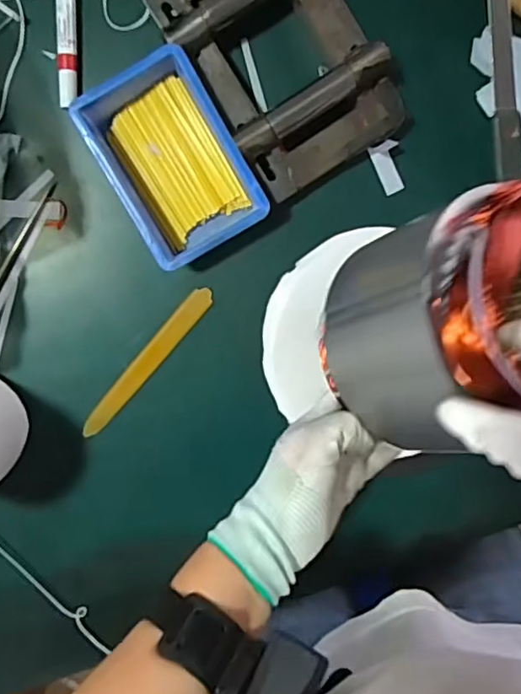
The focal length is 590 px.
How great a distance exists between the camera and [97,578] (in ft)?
1.847

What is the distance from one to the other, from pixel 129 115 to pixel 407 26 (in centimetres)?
24.7

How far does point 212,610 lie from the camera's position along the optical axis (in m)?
0.344

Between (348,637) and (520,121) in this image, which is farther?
(520,121)

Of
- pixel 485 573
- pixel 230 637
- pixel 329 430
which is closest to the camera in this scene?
pixel 230 637

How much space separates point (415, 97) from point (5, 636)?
613mm

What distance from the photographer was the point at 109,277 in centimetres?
52.5

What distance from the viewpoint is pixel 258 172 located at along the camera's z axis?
1.543ft

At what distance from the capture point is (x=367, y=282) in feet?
1.360

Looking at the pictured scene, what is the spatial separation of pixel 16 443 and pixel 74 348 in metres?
0.097

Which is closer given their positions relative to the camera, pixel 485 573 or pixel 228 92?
pixel 228 92

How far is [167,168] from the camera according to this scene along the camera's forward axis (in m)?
0.482

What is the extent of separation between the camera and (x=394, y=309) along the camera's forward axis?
0.398m

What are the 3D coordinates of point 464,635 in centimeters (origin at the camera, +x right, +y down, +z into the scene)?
(13.1, 18.5, 39.6)

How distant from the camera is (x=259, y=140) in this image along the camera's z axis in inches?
17.63

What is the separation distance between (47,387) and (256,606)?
28.8cm

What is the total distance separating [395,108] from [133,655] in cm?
42.6

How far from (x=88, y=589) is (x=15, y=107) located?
43.6 centimetres

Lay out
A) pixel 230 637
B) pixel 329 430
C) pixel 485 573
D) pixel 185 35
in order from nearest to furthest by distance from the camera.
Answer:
pixel 230 637 → pixel 329 430 → pixel 185 35 → pixel 485 573

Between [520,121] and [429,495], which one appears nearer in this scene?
[520,121]

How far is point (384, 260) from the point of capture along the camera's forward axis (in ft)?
1.374

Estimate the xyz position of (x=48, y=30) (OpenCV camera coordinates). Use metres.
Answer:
(-0.176, -0.262, 0.472)

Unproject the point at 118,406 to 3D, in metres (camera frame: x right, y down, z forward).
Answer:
(-0.126, 0.052, 0.525)
